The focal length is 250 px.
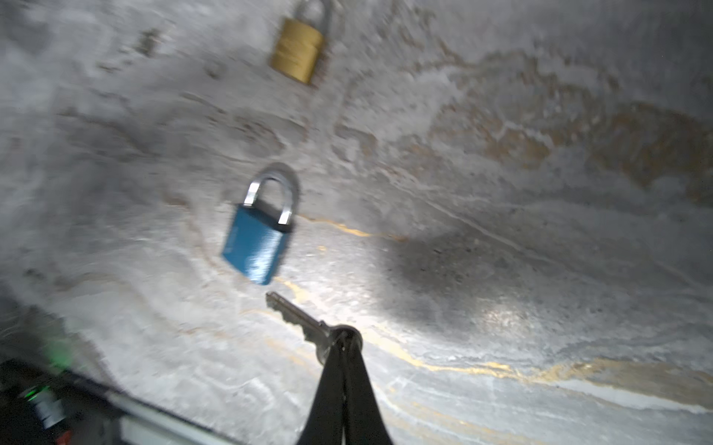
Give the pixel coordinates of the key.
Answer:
(295,315)

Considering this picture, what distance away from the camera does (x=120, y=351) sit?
0.223 metres

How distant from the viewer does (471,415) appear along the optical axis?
12.8 cm

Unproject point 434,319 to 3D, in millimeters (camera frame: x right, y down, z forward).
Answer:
(47, 50, 130)

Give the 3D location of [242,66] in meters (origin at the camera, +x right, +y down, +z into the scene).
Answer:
(-0.063, -0.087, 0.153)

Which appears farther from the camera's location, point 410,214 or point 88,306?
point 88,306

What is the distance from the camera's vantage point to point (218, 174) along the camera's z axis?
16.8cm

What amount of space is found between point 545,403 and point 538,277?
5.7 cm

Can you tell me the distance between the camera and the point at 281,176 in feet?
0.497

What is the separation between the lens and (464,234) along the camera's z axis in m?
0.121

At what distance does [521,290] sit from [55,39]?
382 mm

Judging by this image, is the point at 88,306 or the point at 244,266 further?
the point at 88,306

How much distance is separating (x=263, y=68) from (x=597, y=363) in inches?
8.56

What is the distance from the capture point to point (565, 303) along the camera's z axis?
0.362 ft

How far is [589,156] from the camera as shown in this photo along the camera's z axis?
103 mm

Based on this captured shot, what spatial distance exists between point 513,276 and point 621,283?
3.8cm

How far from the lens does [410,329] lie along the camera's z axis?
13.5cm

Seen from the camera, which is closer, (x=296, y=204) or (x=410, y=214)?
(x=410, y=214)

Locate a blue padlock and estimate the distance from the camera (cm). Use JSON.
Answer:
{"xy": [256, 247], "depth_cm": 14.5}
